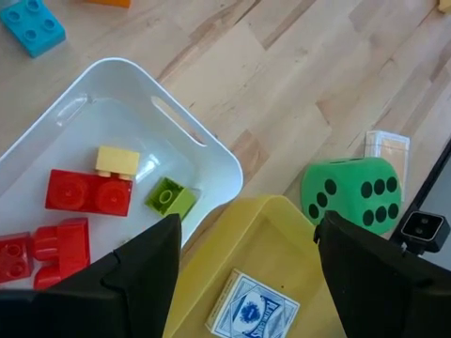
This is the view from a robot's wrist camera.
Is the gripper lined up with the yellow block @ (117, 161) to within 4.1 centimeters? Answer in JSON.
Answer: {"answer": false}
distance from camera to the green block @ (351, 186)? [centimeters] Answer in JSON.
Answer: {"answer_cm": 30.0}
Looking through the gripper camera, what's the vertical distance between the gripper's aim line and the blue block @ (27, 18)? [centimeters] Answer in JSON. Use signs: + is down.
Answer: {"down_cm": -8.7}
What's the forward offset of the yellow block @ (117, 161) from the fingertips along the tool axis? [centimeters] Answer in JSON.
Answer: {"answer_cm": 13.4}
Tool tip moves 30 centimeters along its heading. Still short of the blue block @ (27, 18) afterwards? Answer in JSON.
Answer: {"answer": false}
